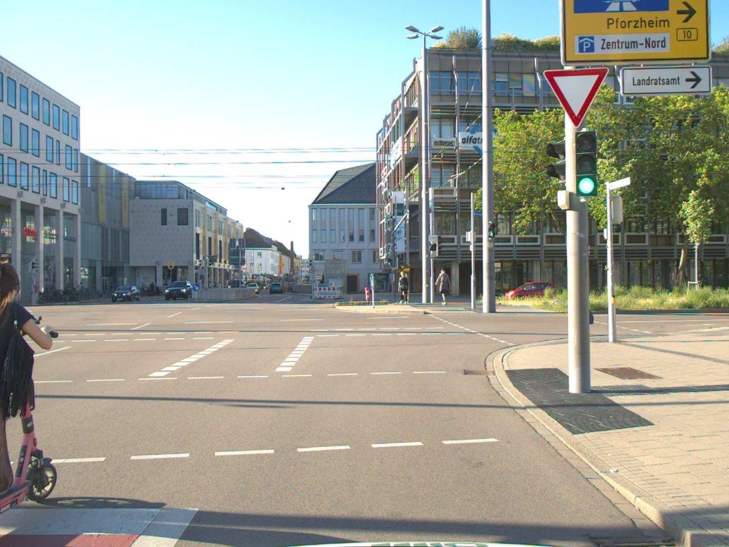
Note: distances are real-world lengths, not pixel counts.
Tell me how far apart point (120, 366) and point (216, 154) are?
821 inches

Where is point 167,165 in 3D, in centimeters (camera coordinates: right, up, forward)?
(-925, 484, 3491)

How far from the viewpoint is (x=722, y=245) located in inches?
2601

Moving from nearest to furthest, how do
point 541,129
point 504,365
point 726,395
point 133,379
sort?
point 726,395 < point 133,379 < point 504,365 < point 541,129

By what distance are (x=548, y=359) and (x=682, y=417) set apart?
18.1 ft

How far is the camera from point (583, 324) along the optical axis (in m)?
22.5

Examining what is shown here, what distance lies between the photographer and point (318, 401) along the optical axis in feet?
29.7

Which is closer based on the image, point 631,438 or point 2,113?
point 631,438

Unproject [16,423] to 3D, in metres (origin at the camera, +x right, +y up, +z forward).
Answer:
(-1.96, -0.80, 4.23)

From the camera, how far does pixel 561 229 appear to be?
60.5 m

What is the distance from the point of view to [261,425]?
7.64 meters

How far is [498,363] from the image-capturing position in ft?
42.1

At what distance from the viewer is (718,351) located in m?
13.8

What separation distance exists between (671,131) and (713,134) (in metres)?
7.64

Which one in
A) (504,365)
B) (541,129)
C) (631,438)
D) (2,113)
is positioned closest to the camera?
(631,438)

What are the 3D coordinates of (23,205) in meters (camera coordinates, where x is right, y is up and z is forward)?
(-33.62, 6.38, 73.83)

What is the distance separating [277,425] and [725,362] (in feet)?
27.3

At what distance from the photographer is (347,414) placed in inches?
323

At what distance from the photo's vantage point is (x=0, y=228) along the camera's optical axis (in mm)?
73614

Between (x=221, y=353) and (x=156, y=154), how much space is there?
1921cm

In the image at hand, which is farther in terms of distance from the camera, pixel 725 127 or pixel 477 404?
pixel 725 127

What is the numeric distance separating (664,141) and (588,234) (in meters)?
9.83
